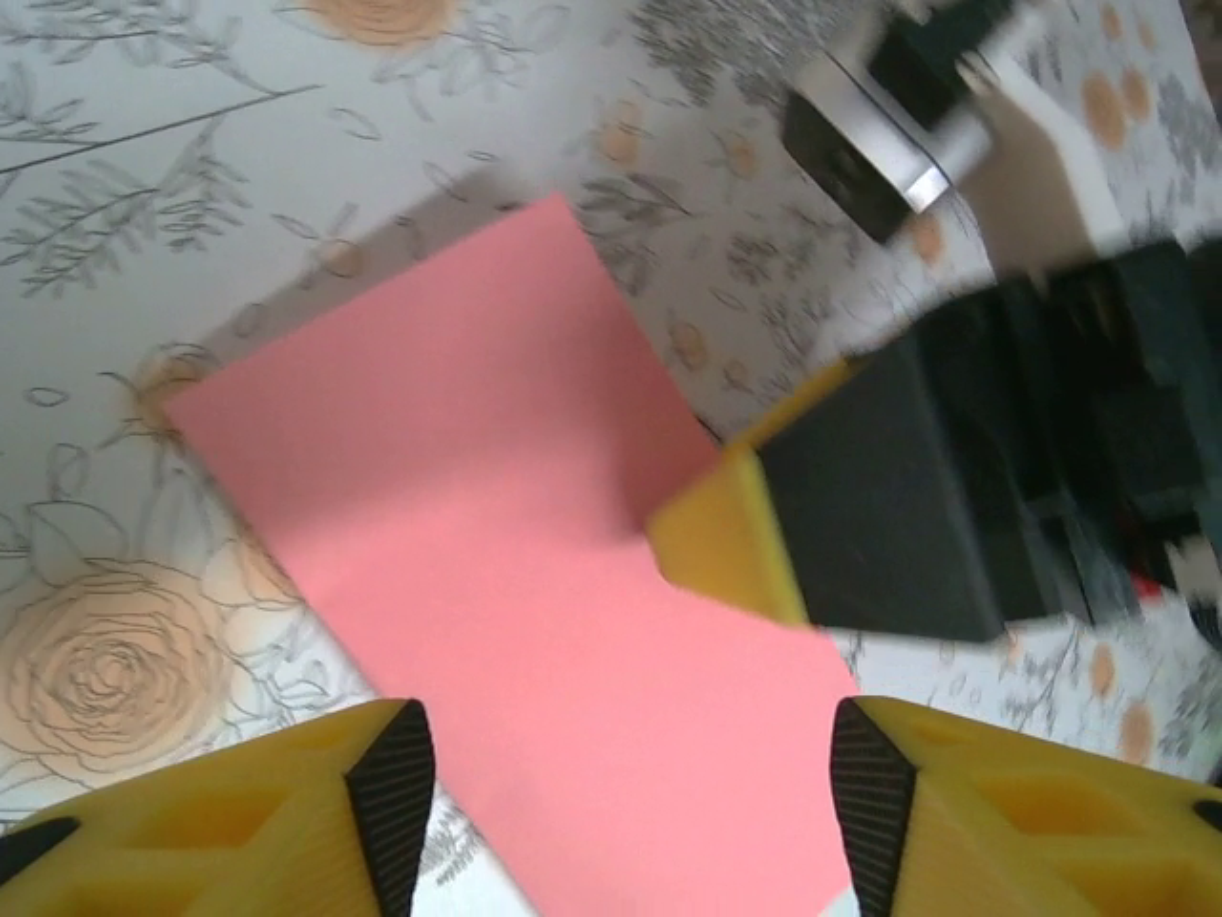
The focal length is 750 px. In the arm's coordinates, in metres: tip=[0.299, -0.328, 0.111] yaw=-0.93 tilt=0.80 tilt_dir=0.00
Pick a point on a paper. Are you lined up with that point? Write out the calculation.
Paper: pixel (451, 453)
Where the gripper would land if lowered vertically: (426, 668)
Error right in the picture ~ 0.003 m
Error up in the picture ~ 0.050 m
Picture right, in the arm's axes = (cos(yaw), sin(yaw)) = (cos(-0.93), sin(-0.93)) = (0.598, -0.802)
Picture up, in the arm's axes = (-sin(yaw), cos(yaw)) = (0.802, 0.598)
Move = error right * picture right + error up * picture up = 0.003 * (0.598, -0.802) + 0.050 * (0.802, 0.598) = (0.042, 0.027) m
Target = tip + move = (0.299, -0.328) + (0.042, 0.027) = (0.341, -0.301) m
Distance to move = sqrt(0.042**2 + 0.027**2) = 0.050 m
Lined up (within 0.02 m)? 0.050 >= 0.02, so no
